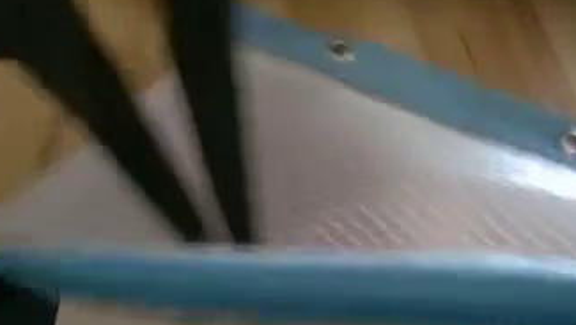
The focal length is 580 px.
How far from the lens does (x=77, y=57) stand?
0.098m

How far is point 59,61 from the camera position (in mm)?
97

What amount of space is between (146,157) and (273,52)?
0.173 metres

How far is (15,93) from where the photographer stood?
0.766ft

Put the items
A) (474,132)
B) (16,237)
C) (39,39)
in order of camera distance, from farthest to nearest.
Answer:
(474,132) → (16,237) → (39,39)

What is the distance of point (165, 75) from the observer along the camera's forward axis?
0.252 meters

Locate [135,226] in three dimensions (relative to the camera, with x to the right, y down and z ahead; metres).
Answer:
(-0.054, 0.023, 0.198)

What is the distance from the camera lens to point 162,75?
25.1cm

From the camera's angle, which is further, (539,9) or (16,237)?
(539,9)

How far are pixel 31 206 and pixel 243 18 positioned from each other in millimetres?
140

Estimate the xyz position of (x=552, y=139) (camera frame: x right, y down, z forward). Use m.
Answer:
(0.109, -0.009, 0.260)

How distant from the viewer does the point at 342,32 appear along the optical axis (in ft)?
0.939

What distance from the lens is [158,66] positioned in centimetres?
25.5

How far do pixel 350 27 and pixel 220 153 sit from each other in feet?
0.647

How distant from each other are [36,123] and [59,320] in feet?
0.288

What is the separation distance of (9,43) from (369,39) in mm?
214

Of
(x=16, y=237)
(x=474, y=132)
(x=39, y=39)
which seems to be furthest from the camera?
(x=474, y=132)

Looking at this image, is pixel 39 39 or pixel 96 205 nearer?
pixel 39 39

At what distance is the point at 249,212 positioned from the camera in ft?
0.368

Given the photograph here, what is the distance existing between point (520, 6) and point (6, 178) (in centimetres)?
26.5

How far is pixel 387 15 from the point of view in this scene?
30.0cm

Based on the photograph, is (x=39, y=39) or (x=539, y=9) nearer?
(x=39, y=39)

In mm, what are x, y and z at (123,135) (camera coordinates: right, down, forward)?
(-31, -5, 104)
